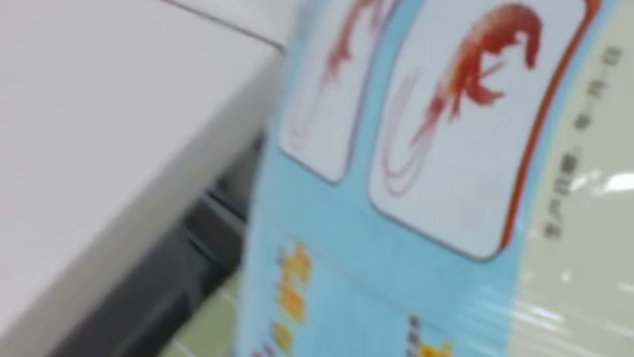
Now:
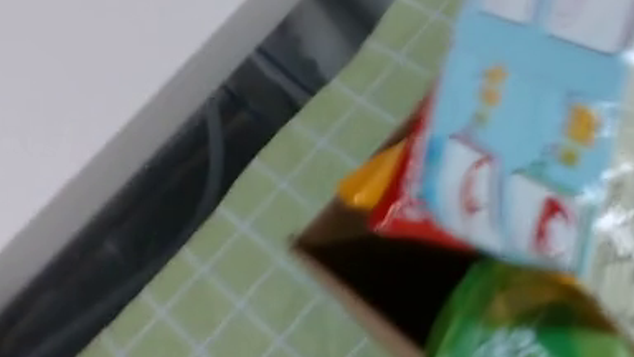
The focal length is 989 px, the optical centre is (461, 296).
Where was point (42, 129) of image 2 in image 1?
out of view
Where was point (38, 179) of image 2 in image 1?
out of view
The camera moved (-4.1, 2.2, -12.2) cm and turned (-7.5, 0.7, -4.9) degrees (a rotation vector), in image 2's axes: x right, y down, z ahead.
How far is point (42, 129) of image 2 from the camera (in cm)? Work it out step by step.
Same point in image 1: out of view, so can't triangulate
Estimated depth ≈ 69.6 cm
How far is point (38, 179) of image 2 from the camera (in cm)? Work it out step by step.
Same point in image 1: out of view, so can't triangulate
Estimated depth ≈ 67.8 cm
